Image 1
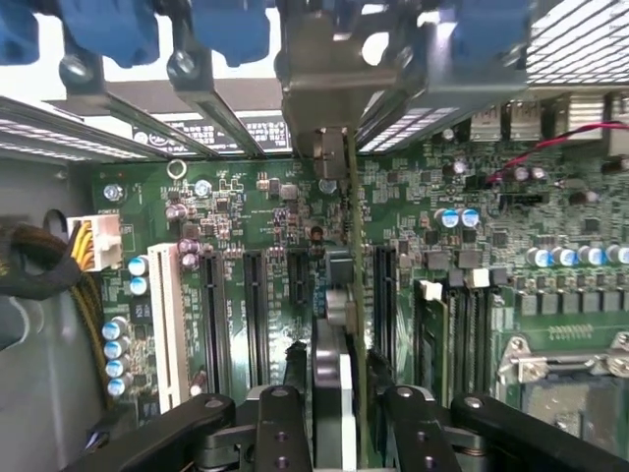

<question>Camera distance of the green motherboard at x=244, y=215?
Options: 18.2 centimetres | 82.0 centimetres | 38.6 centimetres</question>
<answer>18.2 centimetres</answer>
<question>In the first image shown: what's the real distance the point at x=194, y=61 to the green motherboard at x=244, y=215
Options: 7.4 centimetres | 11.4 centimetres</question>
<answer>11.4 centimetres</answer>
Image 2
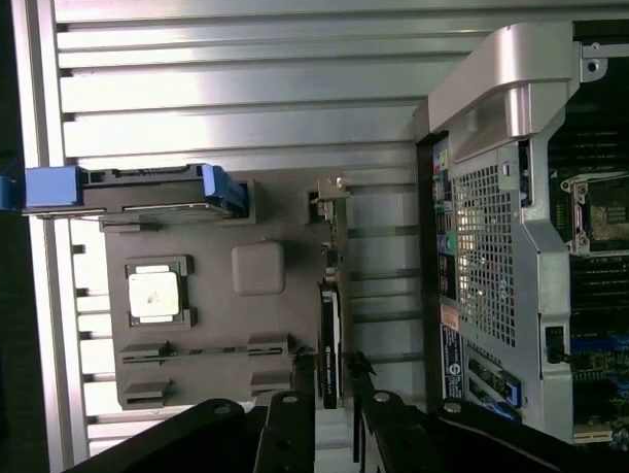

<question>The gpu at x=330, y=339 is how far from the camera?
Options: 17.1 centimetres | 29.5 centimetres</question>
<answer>29.5 centimetres</answer>
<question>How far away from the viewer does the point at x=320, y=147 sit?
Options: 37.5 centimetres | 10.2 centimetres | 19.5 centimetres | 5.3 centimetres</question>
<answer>37.5 centimetres</answer>
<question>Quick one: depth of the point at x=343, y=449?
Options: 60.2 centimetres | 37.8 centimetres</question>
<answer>37.8 centimetres</answer>
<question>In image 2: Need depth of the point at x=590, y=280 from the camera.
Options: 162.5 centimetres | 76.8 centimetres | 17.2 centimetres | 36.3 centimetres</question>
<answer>36.3 centimetres</answer>
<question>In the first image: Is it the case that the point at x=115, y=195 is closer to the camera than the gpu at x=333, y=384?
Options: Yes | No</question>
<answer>No</answer>
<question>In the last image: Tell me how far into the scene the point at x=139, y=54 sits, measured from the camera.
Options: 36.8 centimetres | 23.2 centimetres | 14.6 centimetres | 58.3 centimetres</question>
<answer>36.8 centimetres</answer>
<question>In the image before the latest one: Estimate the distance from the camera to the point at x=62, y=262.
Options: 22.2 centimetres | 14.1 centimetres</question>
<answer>14.1 centimetres</answer>
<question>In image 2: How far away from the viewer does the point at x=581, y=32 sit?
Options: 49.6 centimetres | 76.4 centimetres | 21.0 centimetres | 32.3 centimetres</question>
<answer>21.0 centimetres</answer>
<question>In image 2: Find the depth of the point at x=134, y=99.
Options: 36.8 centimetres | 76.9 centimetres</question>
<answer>36.8 centimetres</answer>
